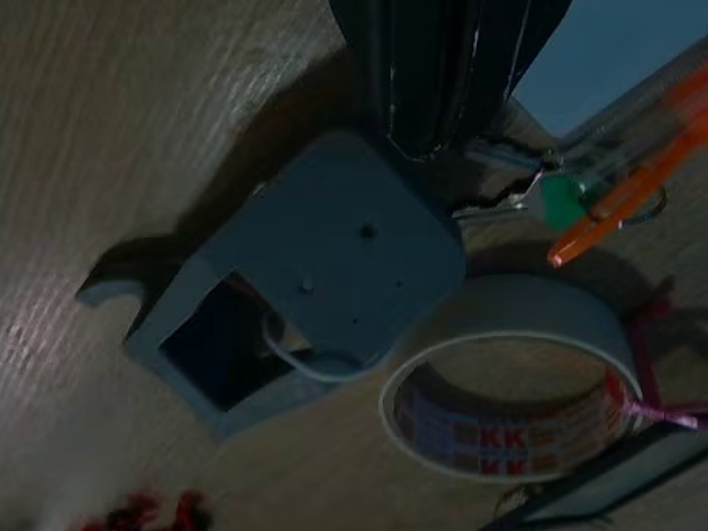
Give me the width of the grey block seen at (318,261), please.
6.0 cm
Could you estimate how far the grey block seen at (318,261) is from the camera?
17.2 cm
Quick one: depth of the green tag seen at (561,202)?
17.9 cm
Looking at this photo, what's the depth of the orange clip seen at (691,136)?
15.9 cm
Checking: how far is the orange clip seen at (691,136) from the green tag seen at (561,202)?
3.8 cm
